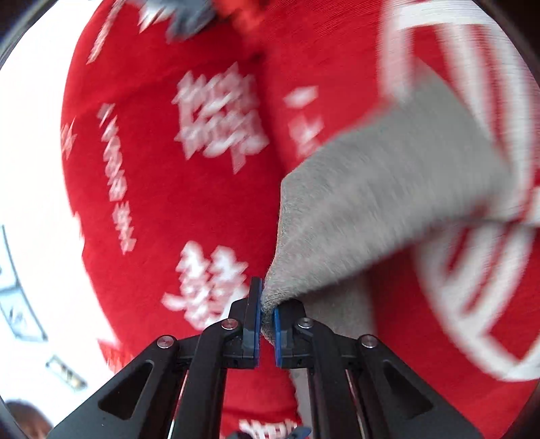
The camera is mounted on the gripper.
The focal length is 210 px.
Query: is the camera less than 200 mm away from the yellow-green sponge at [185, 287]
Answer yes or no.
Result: not in frame
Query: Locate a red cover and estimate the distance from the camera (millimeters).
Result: [168, 209], 330 mm
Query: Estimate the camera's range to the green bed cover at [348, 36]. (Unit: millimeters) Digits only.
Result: green bed cover not visible
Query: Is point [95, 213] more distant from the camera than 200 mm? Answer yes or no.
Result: yes
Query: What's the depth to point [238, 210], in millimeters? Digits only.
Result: 342
